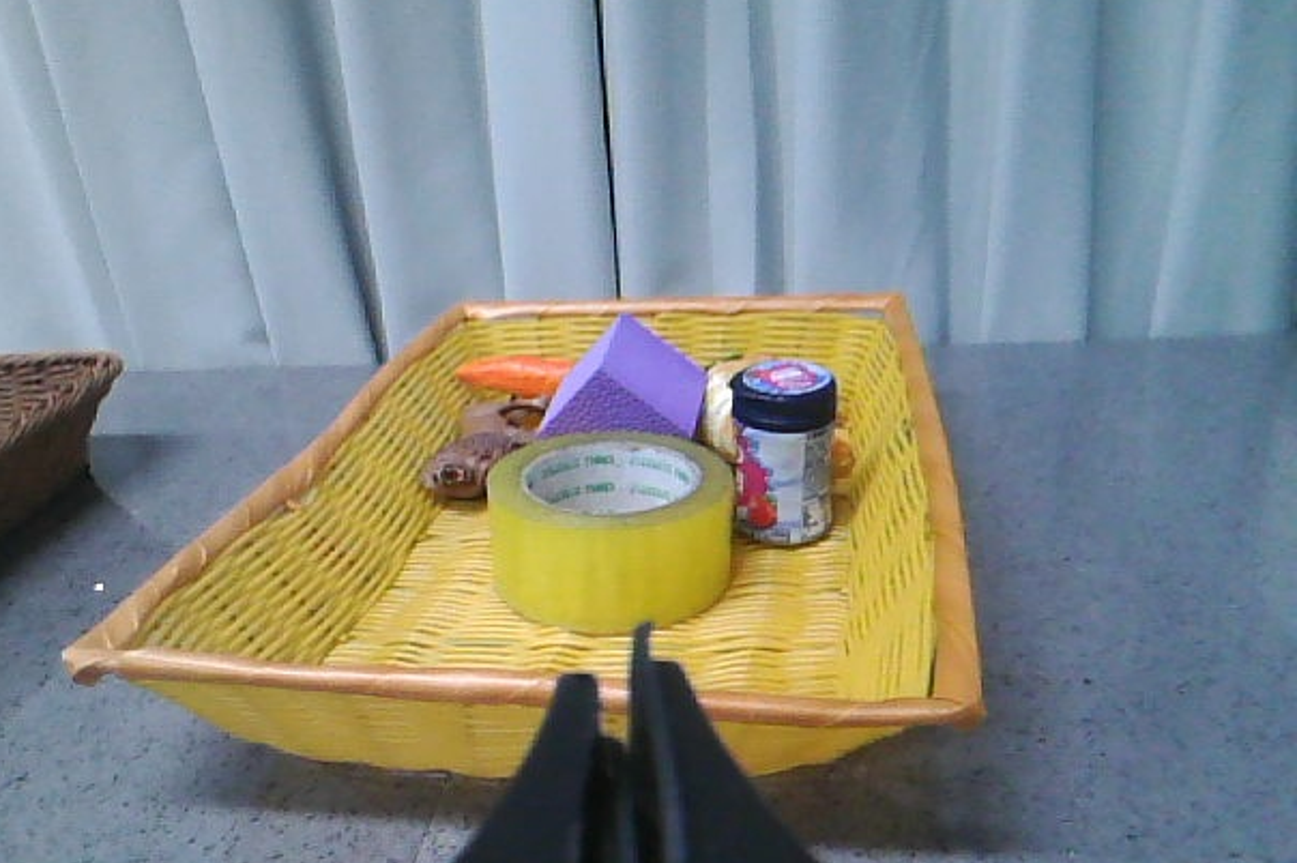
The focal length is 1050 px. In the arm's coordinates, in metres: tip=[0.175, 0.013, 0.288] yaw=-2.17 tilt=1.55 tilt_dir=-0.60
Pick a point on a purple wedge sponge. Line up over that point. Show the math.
Purple wedge sponge: at (630, 385)
Spot straight below the gripper: below the picture
Gap right in the picture ≈ 0.000 m
Gap up in the picture ≈ 0.406 m
Picture right, in the arm's axes = (cos(yaw), sin(yaw)) = (cos(-2.17), sin(-2.17)) = (-0.564, -0.826)
Picture up, in the arm's axes = (-sin(yaw), cos(yaw)) = (0.826, -0.564)
Move = gap right × picture right + gap up × picture up = 0.000 × (-0.564, -0.826) + 0.406 × (0.826, -0.564) = (0.335, -0.229) m
Goal = tip + move = (0.175, 0.013) + (0.335, -0.229) = (0.510, -0.216) m
Distance to move = √(0.335² + (-0.229)²) = 0.406 m
Lined up already (within 0.02 m)? 0.406 ≥ 0.02, so no
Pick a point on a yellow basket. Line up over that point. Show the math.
Yellow basket: at (406, 715)
Spot straight below the gripper: below the picture
Gap right in the picture ≈ -0.081 m
Gap up in the picture ≈ 0.191 m
Picture right, in the arm's axes = (cos(yaw), sin(yaw)) = (cos(-2.17), sin(-2.17)) = (-0.564, -0.826)
Picture up, in the arm's axes = (-sin(yaw), cos(yaw)) = (0.826, -0.564)
Move = gap right × picture right + gap up × picture up = -0.081 × (-0.564, -0.826) + 0.191 × (0.826, -0.564) = (0.203, -0.041) m
Goal = tip + move = (0.175, 0.013) + (0.203, -0.041) = (0.378, -0.028) m
Distance to move = √(0.203² + (-0.041)²) = 0.207 m
Lined up already (within 0.02 m)? 0.207 ≥ 0.02, so no
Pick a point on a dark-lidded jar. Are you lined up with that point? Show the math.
Dark-lidded jar: at (787, 454)
Spot straight below the gripper: below the picture
Gap right in the picture ≈ 0.069 m
Gap up in the picture ≈ 0.353 m
Picture right, in the arm's axes = (cos(yaw), sin(yaw)) = (cos(-2.17), sin(-2.17)) = (-0.564, -0.826)
Picture up, in the arm's axes = (-sin(yaw), cos(yaw)) = (0.826, -0.564)
Move = gap right × picture right + gap up × picture up = 0.069 × (-0.564, -0.826) + 0.353 × (0.826, -0.564) = (0.253, -0.256) m
Goal = tip + move = (0.175, 0.013) + (0.253, -0.256) = (0.428, -0.243) m
Distance to move = √(0.253² + (-0.256)²) = 0.360 m
Lined up (within 0.02 m)? 0.360 ≥ 0.02, so no
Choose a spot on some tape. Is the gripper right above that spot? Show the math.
Tape: at (610, 529)
Spot straight below the gripper: below the picture
Gap right in the picture ≈ -0.013 m
Gap up in the picture ≈ 0.292 m
Picture right, in the arm's axes = (cos(yaw), sin(yaw)) = (cos(-2.17), sin(-2.17)) = (-0.564, -0.826)
Picture up, in the arm's axes = (-sin(yaw), cos(yaw)) = (0.826, -0.564)
Move = gap right × picture right + gap up × picture up = -0.013 × (-0.564, -0.826) + 0.292 × (0.826, -0.564) = (0.249, -0.154) m
Goal = tip + move = (0.175, 0.013) + (0.249, -0.154) = (0.424, -0.141) m
Distance to move = √(0.249² + (-0.154)²) = 0.293 m
Lined up (within 0.02 m)? 0.293 ≥ 0.02, so no
